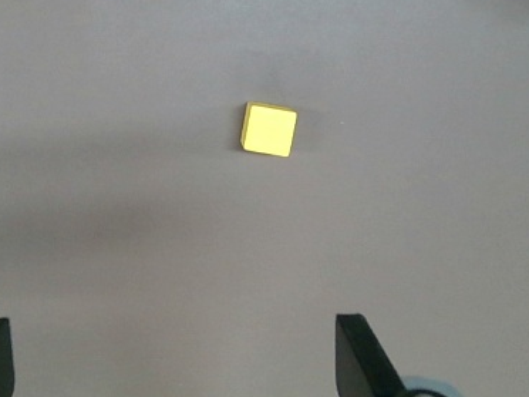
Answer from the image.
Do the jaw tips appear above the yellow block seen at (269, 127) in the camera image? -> No.
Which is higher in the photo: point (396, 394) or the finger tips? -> The finger tips are higher in the photo.
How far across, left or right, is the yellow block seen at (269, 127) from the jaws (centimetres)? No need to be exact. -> Probably 8 cm to the right.
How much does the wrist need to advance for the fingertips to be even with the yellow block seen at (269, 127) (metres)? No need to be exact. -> About 0.44 m, forward only.
